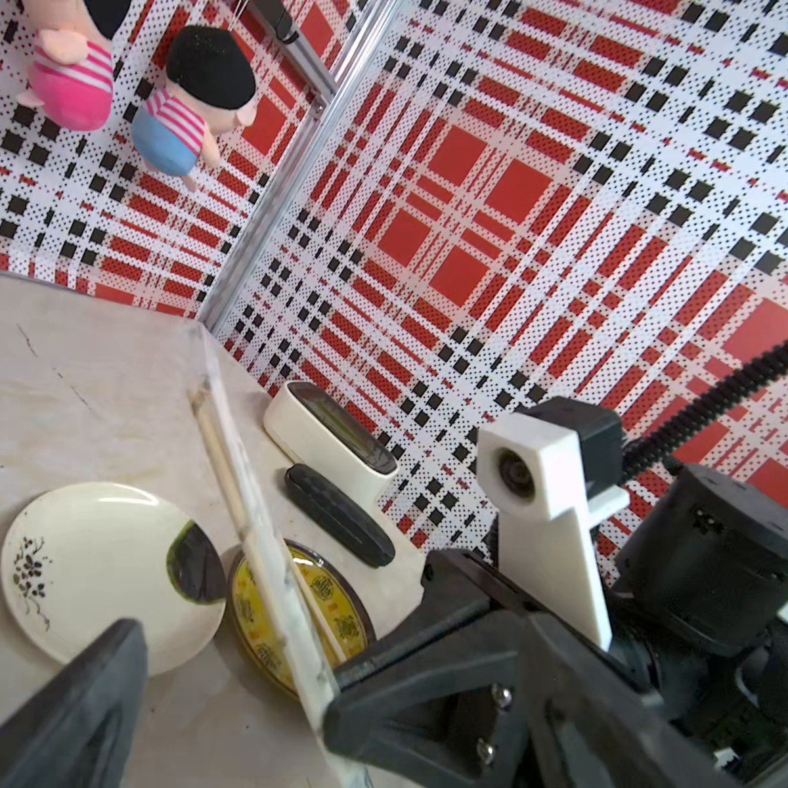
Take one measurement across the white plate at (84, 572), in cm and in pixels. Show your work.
True size ≈ 14.7 cm
Edge pixels: (0, 561), (224, 591)
Size in the image = √((224 - 0)² + (591 - 561)²) = 226 px
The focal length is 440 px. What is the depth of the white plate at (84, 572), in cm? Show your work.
Depth = focal length × true size / size in the image = 440 × 14.7 / 226 = 28.6 cm
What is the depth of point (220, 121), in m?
0.557
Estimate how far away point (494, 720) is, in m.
0.163
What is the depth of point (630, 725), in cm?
6.1
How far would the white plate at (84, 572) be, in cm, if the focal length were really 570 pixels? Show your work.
Depth = focal length × true size / size in the image = 570 × 14.7 / 226 = 37.1 cm
